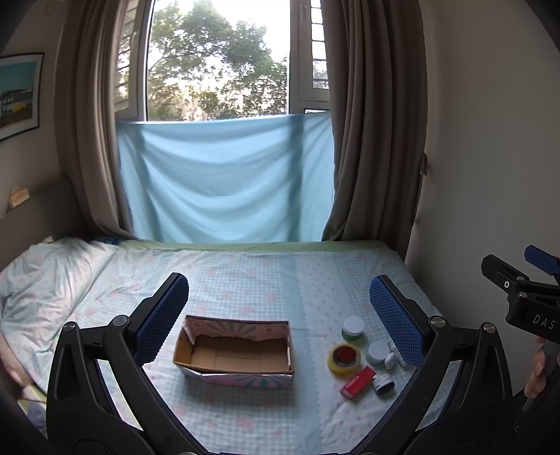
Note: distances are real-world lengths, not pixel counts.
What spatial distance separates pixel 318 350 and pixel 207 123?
1.13 meters

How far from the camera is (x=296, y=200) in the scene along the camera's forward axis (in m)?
1.23

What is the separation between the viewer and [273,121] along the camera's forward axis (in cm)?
104.2

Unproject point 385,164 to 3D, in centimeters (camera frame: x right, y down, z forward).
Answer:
(49.7, -23.9, 92.6)

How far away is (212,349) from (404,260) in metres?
1.10

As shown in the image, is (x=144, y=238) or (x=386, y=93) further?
(x=144, y=238)

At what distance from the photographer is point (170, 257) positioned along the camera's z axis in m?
0.94

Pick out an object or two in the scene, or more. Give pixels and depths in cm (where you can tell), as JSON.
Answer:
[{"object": "pillow", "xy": [39, 280]}, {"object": "red carton", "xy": [358, 382], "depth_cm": 41.8}, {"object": "bed", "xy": [245, 273], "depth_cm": 87.9}, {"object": "white lid", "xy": [352, 327], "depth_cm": 57.5}]

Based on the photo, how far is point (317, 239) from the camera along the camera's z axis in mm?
1348

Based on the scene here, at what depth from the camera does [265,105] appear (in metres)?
1.05

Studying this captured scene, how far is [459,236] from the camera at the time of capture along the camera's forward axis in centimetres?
68.4

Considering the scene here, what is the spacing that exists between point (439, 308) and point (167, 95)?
71.62 inches

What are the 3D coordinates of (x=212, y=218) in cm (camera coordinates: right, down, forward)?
(-40.8, 2.6, 124.9)

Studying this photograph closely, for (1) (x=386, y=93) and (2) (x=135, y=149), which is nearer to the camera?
(1) (x=386, y=93)

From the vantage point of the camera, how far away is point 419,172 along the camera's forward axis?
0.89m

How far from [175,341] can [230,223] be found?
80.1 cm

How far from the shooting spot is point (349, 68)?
73.4 centimetres

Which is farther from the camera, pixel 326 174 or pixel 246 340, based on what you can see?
pixel 326 174
